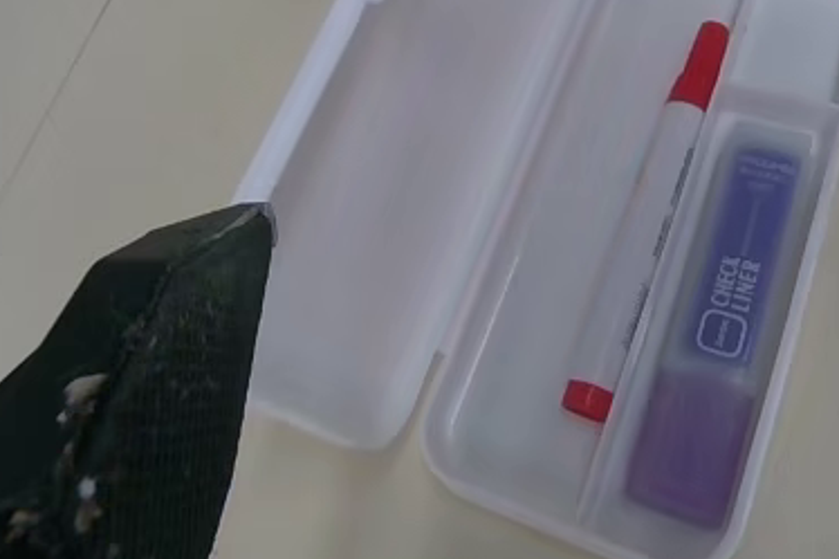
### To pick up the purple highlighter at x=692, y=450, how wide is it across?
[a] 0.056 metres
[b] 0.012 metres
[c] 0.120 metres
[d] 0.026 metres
d

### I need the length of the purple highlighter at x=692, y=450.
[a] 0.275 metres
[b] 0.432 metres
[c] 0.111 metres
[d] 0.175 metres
c

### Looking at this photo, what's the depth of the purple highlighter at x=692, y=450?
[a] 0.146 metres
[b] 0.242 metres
b

